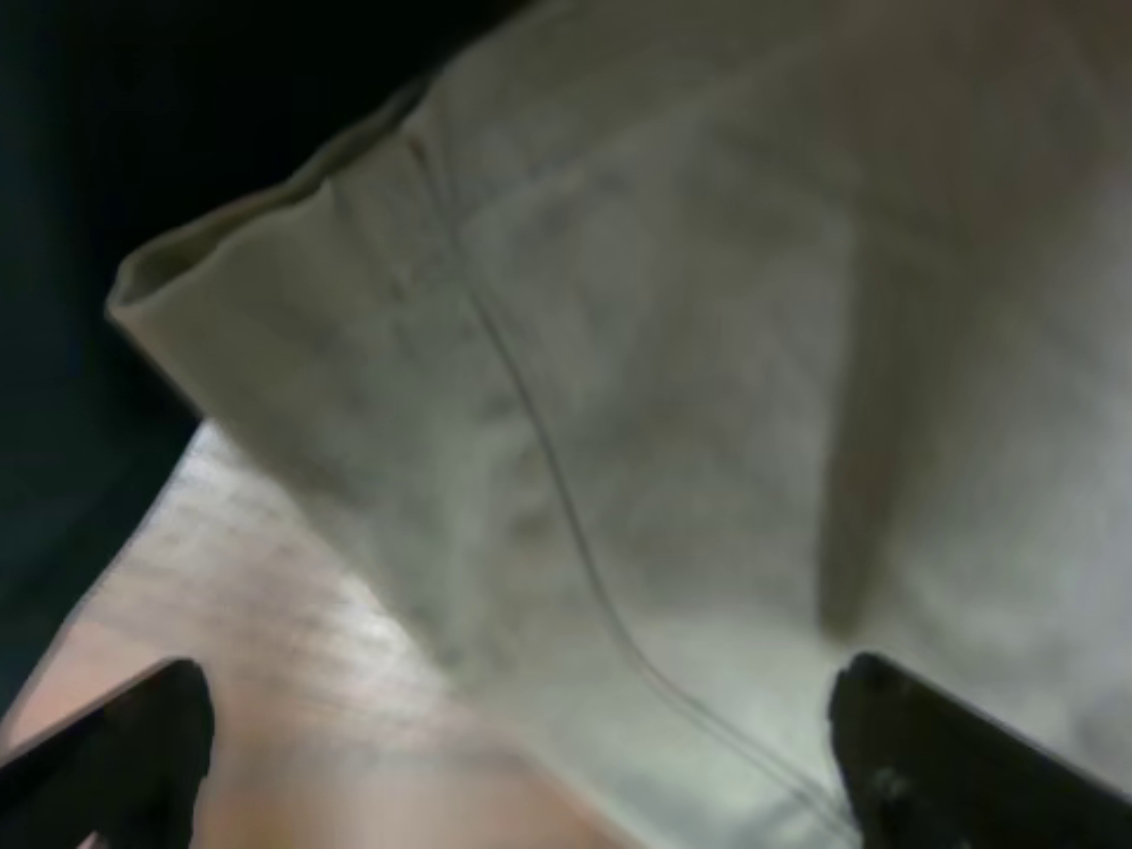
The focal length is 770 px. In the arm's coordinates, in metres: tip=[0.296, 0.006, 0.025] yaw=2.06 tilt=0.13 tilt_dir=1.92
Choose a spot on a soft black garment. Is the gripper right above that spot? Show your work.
Soft black garment: at (3, 133)
Where the gripper would land: (494, 536)
Gap right in the image: about -0.054 m
Gap up in the image: about 0.063 m
Image right, in the arm's axes = (cos(yaw), sin(yaw)) = (cos(2.06), sin(2.06)) = (-0.470, 0.883)
Image up, in the arm's axes = (-sin(yaw), cos(yaw)) = (-0.883, -0.470)
Move = gap right * image right + gap up * image up = -0.054 * (-0.470, 0.883) + 0.063 * (-0.883, -0.470) = (-0.030, -0.077) m
Target = tip + move = (0.296, 0.006) + (-0.030, -0.077) = (0.266, -0.071) m
Length of the move = sqrt((-0.030)^2 + (-0.077)^2) = 0.083 m
Lined up (within 0.02 m)? 0.083 >= 0.02, so no
